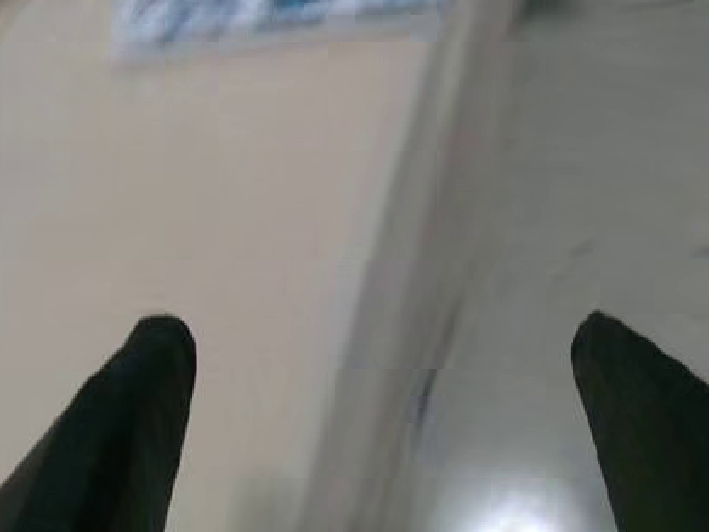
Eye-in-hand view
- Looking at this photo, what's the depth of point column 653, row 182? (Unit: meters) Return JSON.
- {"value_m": 0.819}
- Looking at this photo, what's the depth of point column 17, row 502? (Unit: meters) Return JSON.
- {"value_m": 0.067}
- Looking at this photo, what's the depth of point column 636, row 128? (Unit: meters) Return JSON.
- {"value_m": 0.825}
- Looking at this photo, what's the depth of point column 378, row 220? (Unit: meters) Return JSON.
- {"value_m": 0.351}
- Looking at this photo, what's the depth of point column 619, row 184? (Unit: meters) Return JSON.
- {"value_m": 0.818}
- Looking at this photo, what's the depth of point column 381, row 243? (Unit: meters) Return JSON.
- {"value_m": 0.355}
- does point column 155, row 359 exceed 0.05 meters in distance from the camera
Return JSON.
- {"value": true}
